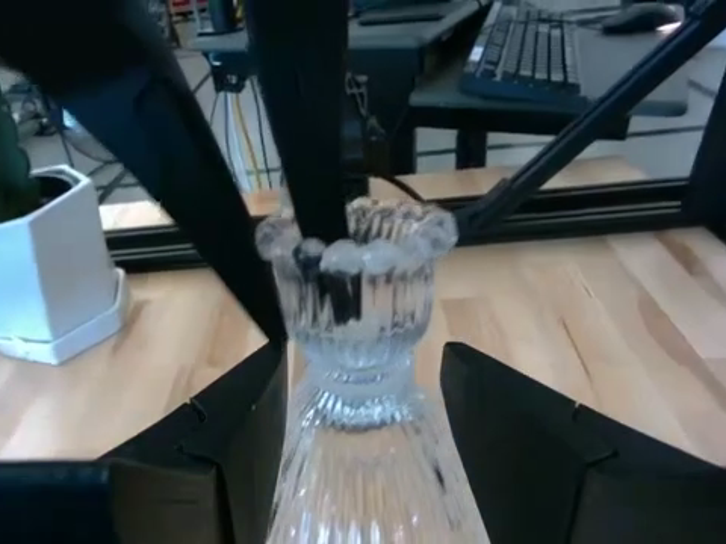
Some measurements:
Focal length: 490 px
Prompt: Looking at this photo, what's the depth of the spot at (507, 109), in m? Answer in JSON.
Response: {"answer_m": 0.680}

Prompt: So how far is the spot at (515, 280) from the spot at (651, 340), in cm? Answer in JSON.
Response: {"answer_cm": 11.9}

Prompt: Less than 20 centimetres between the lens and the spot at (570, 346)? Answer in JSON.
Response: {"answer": false}

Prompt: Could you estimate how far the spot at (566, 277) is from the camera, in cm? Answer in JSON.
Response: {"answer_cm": 46.8}

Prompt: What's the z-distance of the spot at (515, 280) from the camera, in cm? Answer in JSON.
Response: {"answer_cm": 46.9}

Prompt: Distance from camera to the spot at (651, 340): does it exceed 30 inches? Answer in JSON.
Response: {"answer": false}

